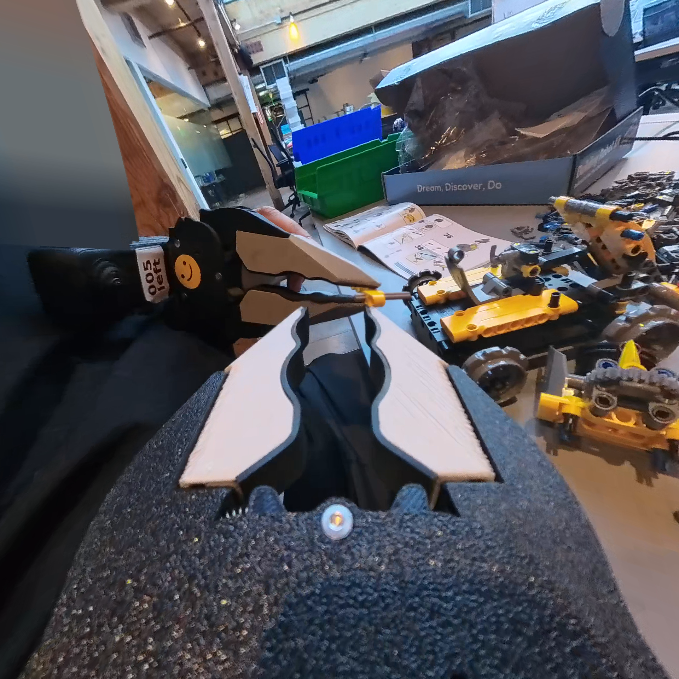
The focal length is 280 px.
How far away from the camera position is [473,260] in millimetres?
314

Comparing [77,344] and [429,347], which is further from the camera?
[429,347]

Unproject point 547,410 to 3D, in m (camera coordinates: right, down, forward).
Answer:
(0.099, 0.034, 0.135)

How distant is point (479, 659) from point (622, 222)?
0.686 ft

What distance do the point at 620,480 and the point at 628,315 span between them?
0.269 ft

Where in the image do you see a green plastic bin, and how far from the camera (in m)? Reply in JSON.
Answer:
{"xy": [345, 180], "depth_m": 0.597}

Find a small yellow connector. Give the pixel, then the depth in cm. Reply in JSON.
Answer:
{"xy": [375, 297], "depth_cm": 16.3}

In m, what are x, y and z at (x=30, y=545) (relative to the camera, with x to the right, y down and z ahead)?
(-0.104, 0.069, 0.096)

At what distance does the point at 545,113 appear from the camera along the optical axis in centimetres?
46.4

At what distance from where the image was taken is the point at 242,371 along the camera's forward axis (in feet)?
0.305

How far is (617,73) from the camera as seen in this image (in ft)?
1.127

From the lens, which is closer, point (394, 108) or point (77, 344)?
point (77, 344)

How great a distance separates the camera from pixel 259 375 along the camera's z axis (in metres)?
0.092

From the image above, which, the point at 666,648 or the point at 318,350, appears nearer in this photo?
the point at 666,648

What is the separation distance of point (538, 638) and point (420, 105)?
0.633m

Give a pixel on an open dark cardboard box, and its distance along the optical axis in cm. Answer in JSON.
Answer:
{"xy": [514, 110], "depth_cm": 47.4}

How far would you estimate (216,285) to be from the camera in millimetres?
208

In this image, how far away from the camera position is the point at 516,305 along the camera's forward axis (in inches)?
6.94

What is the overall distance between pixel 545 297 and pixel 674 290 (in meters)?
0.071

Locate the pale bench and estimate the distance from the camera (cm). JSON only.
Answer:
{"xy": [606, 514], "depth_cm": 11.7}

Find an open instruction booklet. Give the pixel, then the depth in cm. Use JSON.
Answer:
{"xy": [411, 238], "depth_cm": 38.8}

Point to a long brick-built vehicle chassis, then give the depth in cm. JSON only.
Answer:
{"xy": [514, 323], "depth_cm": 16.8}

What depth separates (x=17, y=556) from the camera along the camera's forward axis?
0.093m
